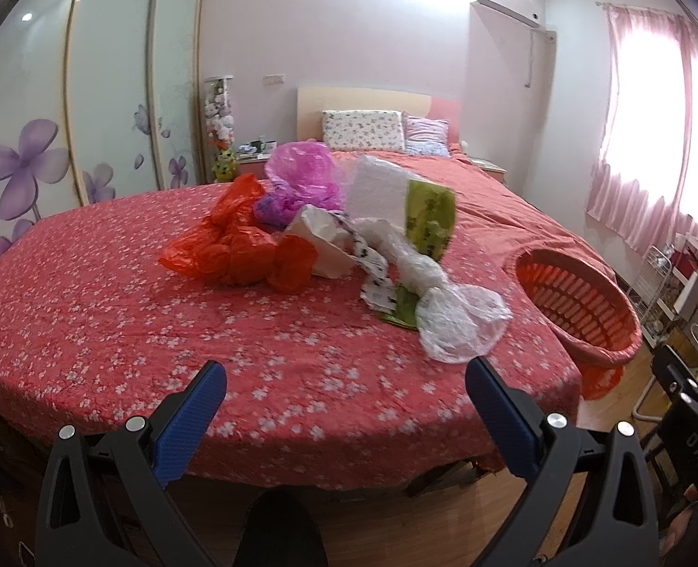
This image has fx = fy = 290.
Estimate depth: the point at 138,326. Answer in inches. 8.2 inches.
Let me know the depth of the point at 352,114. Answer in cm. 207.0 centimeters.
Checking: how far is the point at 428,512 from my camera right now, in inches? 24.7 inches.
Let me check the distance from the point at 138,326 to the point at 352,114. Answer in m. 2.354 meters.
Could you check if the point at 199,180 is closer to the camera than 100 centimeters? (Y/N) N.
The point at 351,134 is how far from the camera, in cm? 209.5 centimeters.
